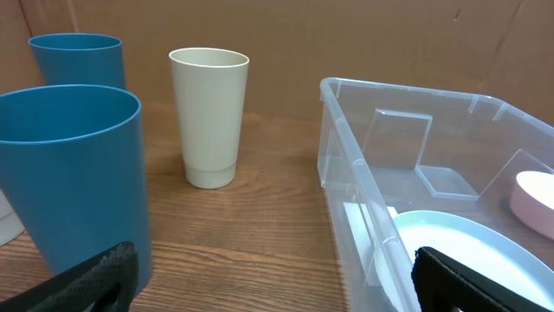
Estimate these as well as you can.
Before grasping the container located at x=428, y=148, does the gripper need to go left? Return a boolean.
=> False
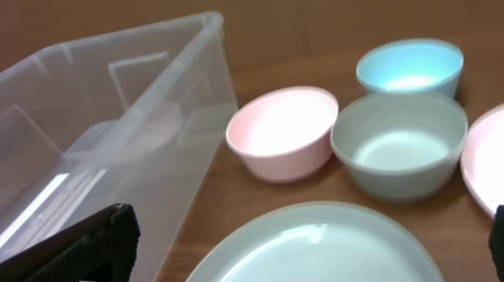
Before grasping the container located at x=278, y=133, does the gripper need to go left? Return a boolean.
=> True
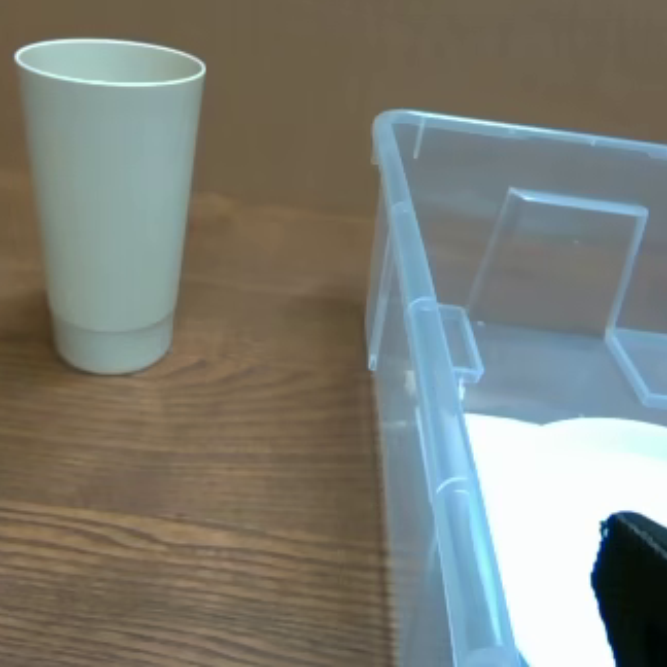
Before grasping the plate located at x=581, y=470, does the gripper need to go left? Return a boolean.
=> False
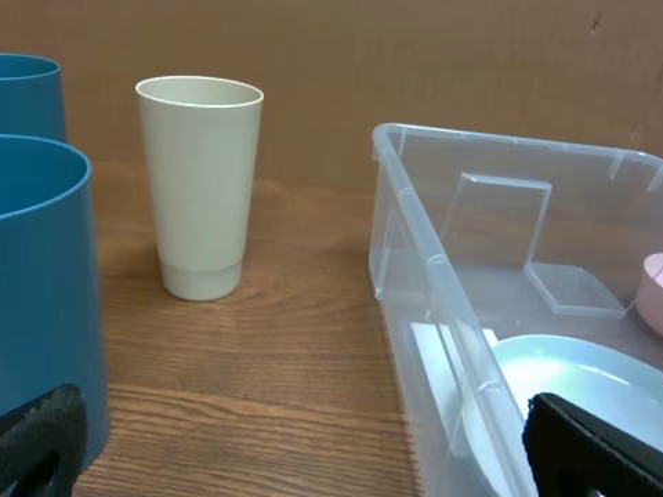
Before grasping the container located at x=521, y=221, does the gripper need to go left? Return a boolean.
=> False
